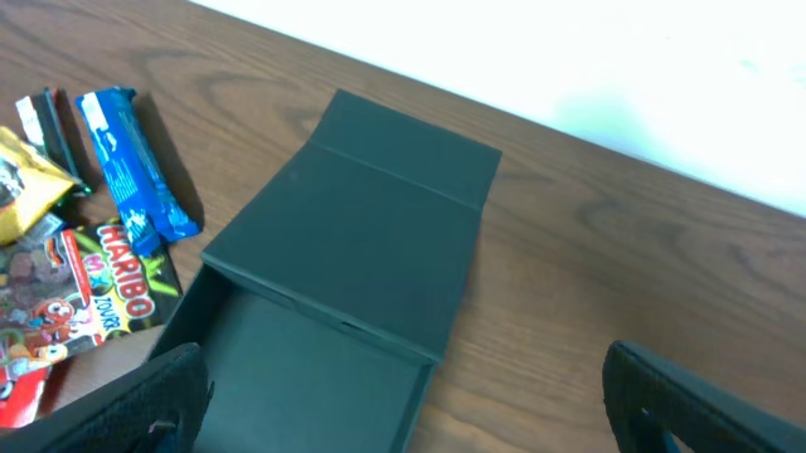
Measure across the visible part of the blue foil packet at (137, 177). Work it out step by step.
Physical span ≈ 16.6 cm
Edge pixels: (100, 91), (166, 241)
Span in the image = √((166 − 100)² + (241 − 91)²) = 164 px
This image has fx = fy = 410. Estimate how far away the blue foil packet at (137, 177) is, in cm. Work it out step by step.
Distance from the camera = focal length × physical span ÷ span in the image = 410 × 16.6 ÷ 164 = 41.5 cm
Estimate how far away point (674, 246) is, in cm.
43.7
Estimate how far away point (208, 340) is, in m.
0.36
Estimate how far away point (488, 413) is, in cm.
36.7
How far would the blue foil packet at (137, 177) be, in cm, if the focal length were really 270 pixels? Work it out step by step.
Distance from the camera = focal length × physical span ÷ span in the image = 270 × 16.6 ÷ 164 = 27.3 cm
